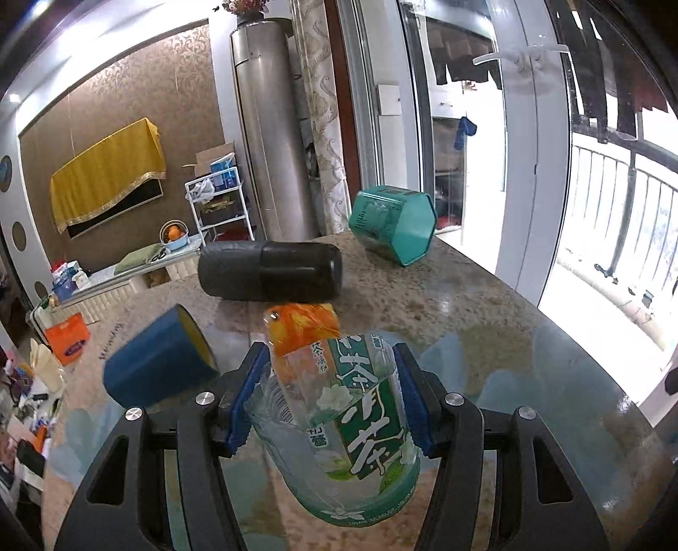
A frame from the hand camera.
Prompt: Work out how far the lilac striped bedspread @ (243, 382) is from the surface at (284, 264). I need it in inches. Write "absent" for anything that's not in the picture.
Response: absent

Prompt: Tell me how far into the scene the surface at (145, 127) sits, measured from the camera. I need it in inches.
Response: 45.9

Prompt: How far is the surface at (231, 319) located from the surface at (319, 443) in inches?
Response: 10.3

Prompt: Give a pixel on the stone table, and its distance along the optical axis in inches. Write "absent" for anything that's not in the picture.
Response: (487, 304), 10.5 inches

